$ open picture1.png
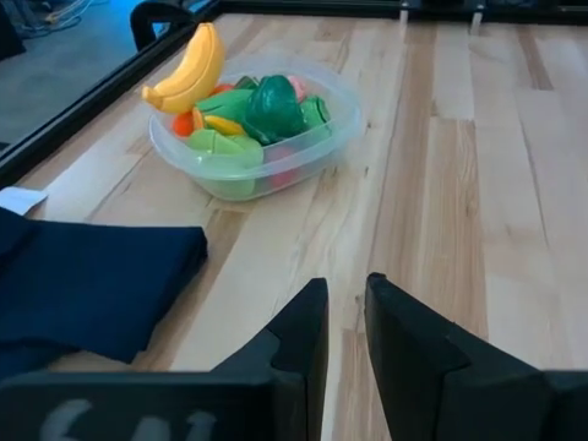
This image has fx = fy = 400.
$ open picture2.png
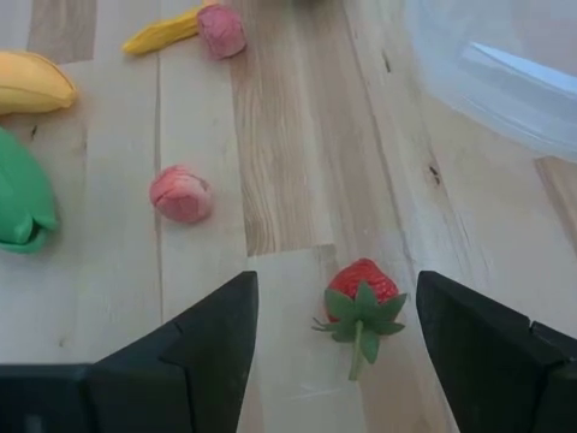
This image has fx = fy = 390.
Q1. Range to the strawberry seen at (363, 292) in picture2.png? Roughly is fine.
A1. 16 cm

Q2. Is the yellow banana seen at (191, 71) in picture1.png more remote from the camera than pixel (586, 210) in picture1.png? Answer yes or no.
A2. Yes

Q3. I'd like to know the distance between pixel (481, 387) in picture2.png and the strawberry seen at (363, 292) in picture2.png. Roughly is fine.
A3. 8 cm

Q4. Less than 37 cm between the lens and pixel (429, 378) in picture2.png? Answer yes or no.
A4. Yes

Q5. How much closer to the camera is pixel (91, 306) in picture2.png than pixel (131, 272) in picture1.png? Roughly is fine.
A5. 6 cm

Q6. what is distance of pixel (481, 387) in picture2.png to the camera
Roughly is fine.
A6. 7 cm

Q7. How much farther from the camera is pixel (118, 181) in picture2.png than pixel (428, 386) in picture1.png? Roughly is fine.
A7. 16 cm

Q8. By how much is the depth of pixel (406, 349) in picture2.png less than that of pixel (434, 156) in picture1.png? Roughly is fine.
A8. 18 cm

